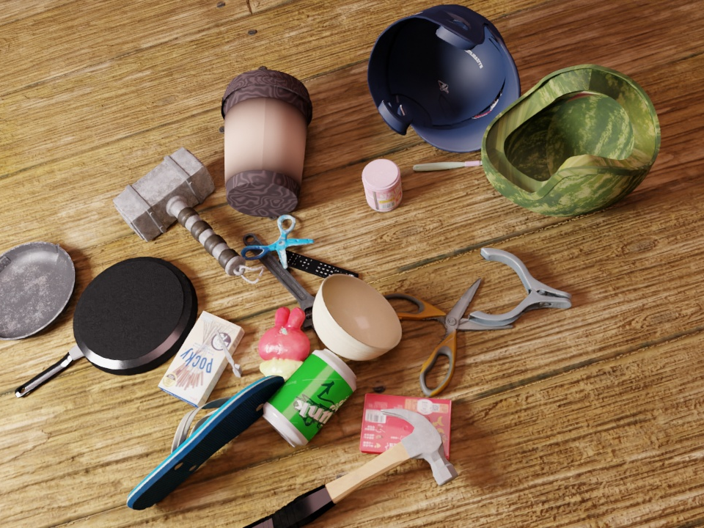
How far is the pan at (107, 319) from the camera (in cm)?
118.1
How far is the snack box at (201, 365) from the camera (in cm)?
112.8
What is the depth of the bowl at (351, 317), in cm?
106.0
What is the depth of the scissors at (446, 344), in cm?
108.3
